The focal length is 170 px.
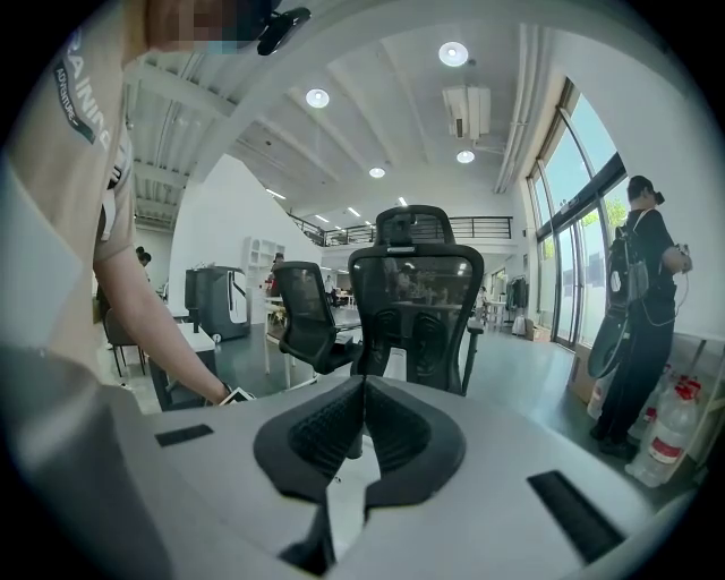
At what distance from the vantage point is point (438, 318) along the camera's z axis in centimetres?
59.1

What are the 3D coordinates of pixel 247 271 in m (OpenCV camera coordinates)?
(-2.510, -0.458, 3.240)

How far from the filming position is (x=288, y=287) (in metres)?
1.012

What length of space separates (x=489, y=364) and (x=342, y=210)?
253.97 inches

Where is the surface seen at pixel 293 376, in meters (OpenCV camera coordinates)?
(-0.691, 0.821, 1.506)

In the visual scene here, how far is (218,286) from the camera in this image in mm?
1928

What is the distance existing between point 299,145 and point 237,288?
15.918 ft

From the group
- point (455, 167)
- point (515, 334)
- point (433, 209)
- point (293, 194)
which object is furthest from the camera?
point (293, 194)

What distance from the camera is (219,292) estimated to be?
194.7 centimetres

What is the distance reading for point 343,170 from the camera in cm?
553.5

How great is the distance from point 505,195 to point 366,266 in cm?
644.5

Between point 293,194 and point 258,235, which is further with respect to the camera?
point 293,194

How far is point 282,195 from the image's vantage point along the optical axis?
5.351m

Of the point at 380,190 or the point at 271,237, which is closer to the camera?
the point at 271,237

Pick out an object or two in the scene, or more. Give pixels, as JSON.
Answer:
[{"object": "person", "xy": [641, 305]}]

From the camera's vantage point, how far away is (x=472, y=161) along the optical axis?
13.151 feet

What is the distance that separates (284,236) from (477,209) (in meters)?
5.954

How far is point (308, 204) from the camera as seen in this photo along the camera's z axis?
6329mm
